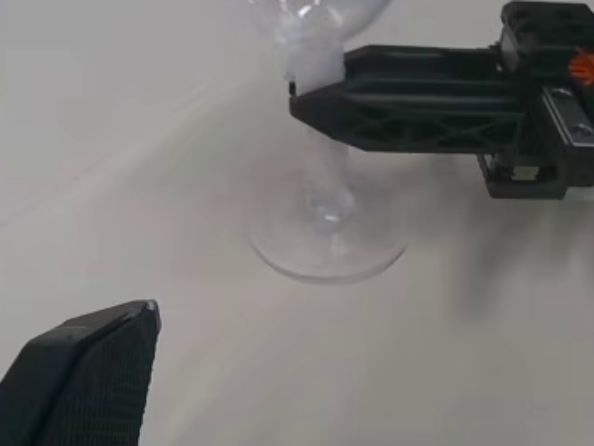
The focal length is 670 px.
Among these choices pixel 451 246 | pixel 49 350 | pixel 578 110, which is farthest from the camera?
pixel 451 246

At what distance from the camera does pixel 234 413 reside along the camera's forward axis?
212 mm

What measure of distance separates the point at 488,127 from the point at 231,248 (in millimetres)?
113

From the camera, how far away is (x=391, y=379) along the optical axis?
223mm

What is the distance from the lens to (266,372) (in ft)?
0.738

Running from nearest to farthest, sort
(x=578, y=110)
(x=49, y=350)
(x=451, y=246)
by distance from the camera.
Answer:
(x=49, y=350), (x=578, y=110), (x=451, y=246)

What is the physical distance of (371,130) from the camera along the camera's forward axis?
0.219 meters

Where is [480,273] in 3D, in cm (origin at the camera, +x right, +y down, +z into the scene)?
(7.2, 2.0, 25.8)

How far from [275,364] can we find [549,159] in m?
0.113

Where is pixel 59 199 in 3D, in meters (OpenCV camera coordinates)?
(-0.103, -0.010, 0.294)

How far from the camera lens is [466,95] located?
0.690 feet

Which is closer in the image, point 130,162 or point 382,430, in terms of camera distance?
point 382,430

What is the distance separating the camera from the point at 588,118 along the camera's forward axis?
20.0 cm

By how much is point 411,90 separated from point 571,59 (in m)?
0.049

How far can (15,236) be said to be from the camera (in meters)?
0.276

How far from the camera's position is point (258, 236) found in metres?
0.271

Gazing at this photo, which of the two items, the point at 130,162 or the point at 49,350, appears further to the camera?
the point at 130,162

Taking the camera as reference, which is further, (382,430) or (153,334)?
(382,430)

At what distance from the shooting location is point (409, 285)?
0.254 meters

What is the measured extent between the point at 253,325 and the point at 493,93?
0.115 m

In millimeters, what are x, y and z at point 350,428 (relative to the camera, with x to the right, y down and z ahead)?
(17, 66, 208)

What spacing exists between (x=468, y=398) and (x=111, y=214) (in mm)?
164
